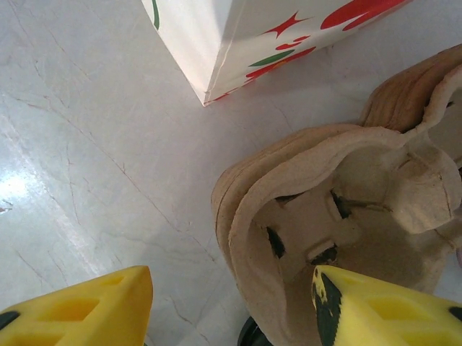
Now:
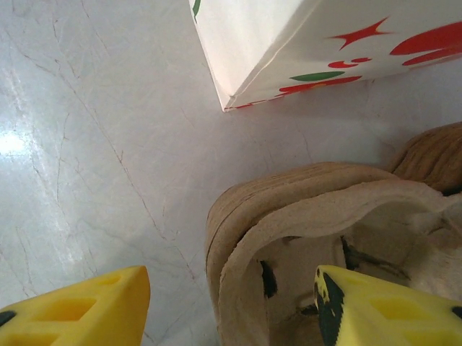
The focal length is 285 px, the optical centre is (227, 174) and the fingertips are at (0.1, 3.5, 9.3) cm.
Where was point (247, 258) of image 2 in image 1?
[247, 221]
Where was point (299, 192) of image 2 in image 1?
[279, 159]
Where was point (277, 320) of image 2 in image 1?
[291, 275]
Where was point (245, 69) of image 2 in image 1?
[208, 69]
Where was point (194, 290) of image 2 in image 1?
[216, 271]
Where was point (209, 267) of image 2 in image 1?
[220, 240]
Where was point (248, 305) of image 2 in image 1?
[259, 262]
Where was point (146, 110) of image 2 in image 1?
[135, 121]
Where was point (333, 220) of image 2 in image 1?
[311, 175]
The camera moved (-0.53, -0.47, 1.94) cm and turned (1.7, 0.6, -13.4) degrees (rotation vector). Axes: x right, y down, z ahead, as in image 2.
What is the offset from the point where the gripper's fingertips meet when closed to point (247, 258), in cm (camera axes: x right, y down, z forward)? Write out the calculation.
Match in image 1: (247, 221)
Lens distortion: small
With the camera's turn undone = (247, 221) rotated by (-1.7, -0.6, 13.4) degrees = (232, 233)
Shift in y = 233 - 258 = -25 px
Pixels from centre = 233 - 174 = 59 px
Depth = (focal length * move down - pixels from centre * move ahead) / shift = (285 * (-0.47) - 59 * 1.94) / (-25) = (-133.95 - 114.46) / (-25) = -248.41 / (-25) = 9.9 cm
Right of the camera = (x - centre x) * depth / focal length = (247 - 227) * 9.9 / 285 = 0.7 cm
Down from the camera = (y - centre y) * depth / focal length = (258 - 174) * 9.9 / 285 = 2.9 cm
From the fingertips = (right, down, depth) - fingertips = (0.7, 2.9, 9.9) - (0.1, 3.5, 9.3) = (0.6, -0.6, 0.6) cm
Between the fingers? maybe
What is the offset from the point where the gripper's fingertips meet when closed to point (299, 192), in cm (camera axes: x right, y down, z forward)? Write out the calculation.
Match in image 1: (279, 159)
Lens distortion: small
With the camera's turn undone = (279, 159) rotated by (-1.7, -0.6, 13.4) degrees = (277, 179)
Shift in x = 277 - 299 = -22 px
Pixels from centre = 277 - 227 = 50 px
Depth = (focal length * move right - pixels from centre * move ahead) / shift = (285 * (-0.53) - 50 * 1.94) / (-22) = (-151.05 - 97) / (-22) = -248.05 / (-22) = 11.3 cm
Right of the camera = (x - centre x) * depth / focal length = (299 - 227) * 11.3 / 285 = 2.9 cm
Down from the camera = (y - centre y) * depth / focal length = (192 - 174) * 11.3 / 285 = 0.7 cm
From the fingertips = (right, down, depth) - fingertips = (2.9, 0.7, 11.3) - (0.1, 3.5, 9.3) = (2.8, -2.8, 2.0) cm
Between the fingers? no
